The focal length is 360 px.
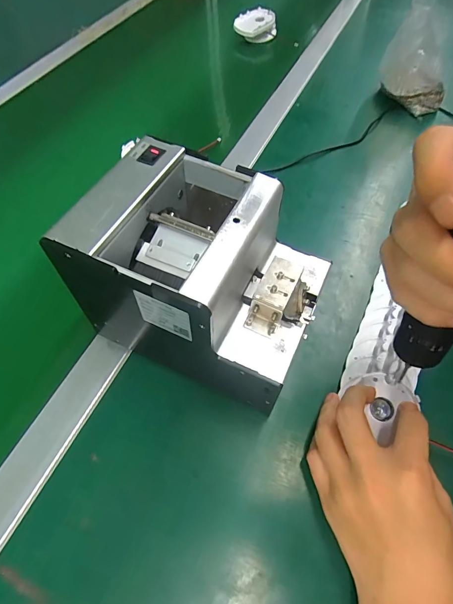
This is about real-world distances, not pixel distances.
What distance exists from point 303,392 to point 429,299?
0.577 ft

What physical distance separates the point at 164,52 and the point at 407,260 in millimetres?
1472

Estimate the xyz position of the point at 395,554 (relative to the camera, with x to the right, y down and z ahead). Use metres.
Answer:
(0.103, 0.154, 0.217)

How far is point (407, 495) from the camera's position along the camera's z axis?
0.222 m

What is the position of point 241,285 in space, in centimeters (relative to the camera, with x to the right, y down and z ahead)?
(1.2, -1.4, 29.7)

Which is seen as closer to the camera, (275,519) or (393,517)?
(393,517)

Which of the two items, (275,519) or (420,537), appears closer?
(420,537)

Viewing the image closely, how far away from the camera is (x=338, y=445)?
0.847ft

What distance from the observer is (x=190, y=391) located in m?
0.324

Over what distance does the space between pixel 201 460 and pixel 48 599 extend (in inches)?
5.40

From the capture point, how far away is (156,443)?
31.0 centimetres

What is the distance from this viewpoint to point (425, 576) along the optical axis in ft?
0.686

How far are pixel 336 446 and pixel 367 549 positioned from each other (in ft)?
0.207

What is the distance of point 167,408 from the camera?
1.055 feet

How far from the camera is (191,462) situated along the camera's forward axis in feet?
0.994

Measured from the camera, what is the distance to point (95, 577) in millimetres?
263

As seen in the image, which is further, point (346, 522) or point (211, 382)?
point (211, 382)

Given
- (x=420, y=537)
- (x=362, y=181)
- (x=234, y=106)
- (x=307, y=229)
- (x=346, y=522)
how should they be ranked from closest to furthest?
(x=420, y=537)
(x=346, y=522)
(x=307, y=229)
(x=362, y=181)
(x=234, y=106)

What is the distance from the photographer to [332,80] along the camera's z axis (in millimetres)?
572

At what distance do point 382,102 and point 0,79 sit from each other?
1791 mm

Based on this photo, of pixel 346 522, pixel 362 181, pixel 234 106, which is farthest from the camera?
pixel 234 106

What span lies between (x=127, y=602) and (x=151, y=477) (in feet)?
0.262

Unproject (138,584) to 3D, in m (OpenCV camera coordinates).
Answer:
(-0.063, 0.202, 0.260)
